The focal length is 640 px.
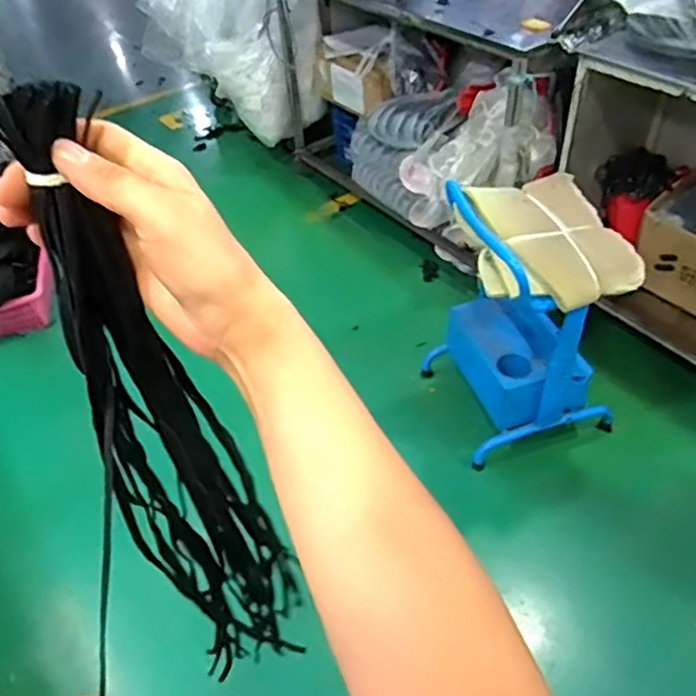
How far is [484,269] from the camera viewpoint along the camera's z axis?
138.4 centimetres

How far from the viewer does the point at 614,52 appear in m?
1.629

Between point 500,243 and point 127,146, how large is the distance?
116.3 cm

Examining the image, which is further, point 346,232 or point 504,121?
point 346,232

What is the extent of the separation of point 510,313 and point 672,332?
60.3 cm

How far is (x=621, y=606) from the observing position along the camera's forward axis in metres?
1.370

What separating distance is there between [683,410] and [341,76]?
5.733 ft

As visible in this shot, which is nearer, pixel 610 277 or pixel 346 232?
pixel 610 277

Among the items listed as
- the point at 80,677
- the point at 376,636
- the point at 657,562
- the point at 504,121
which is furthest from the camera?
the point at 504,121

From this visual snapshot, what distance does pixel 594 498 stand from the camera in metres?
1.617

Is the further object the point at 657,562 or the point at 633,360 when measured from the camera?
the point at 633,360

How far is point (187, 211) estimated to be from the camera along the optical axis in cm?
27.9

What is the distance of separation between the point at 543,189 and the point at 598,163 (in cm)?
52.3

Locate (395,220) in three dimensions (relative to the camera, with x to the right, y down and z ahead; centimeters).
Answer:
(18.7, -50.6, 252.7)

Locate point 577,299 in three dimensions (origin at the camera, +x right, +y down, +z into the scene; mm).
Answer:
(458, -96, 1278)

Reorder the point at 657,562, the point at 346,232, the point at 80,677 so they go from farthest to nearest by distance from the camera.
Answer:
the point at 346,232 > the point at 657,562 > the point at 80,677

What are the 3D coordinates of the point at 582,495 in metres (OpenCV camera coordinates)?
(0.594, 0.375, 1.621)

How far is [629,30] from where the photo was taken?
166.2cm

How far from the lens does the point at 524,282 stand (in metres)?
1.278

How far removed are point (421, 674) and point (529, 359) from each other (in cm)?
134.9

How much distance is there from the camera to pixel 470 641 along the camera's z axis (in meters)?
0.243

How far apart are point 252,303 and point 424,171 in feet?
6.845

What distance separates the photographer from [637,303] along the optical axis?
1958mm
